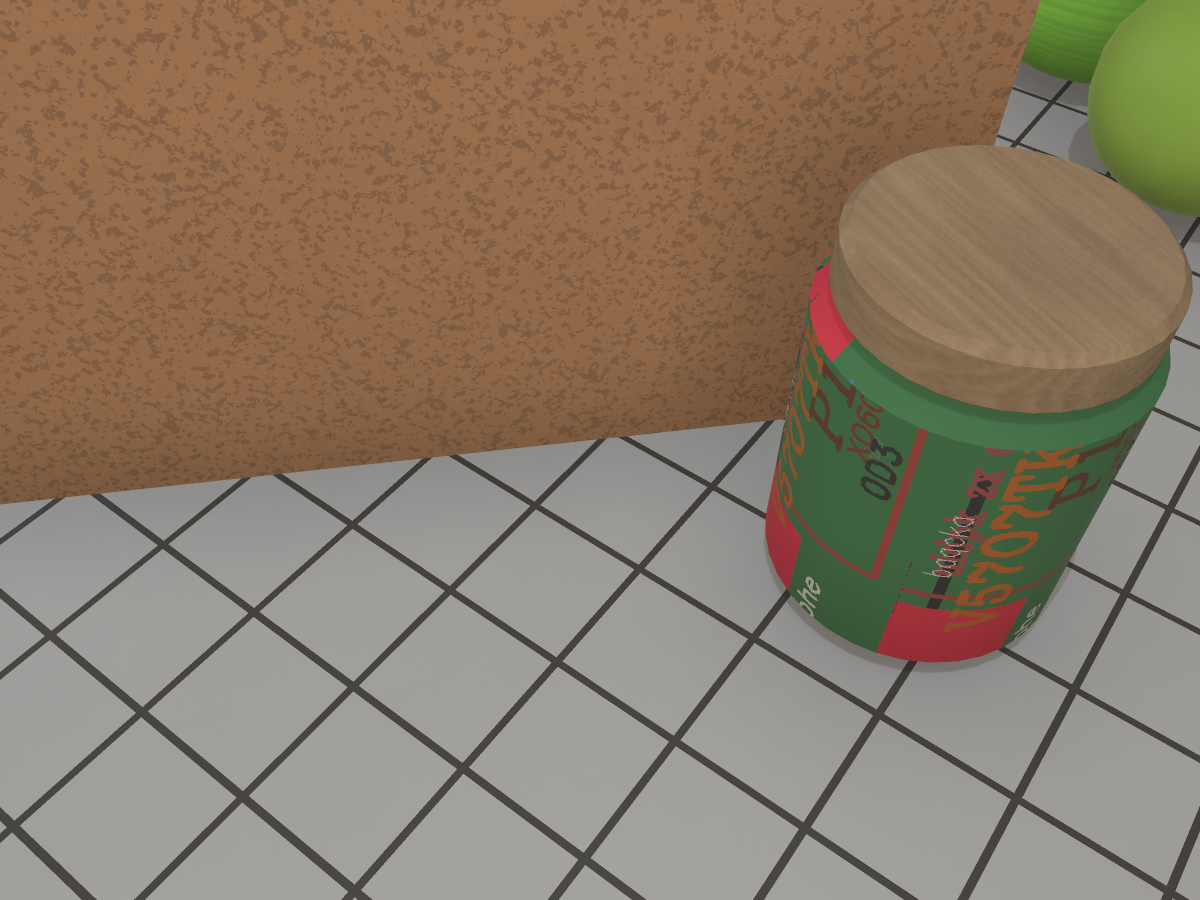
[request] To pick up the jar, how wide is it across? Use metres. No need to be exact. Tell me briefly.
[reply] Approximately 0.07 m.
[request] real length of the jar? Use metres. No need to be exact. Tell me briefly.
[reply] About 0.11 m.
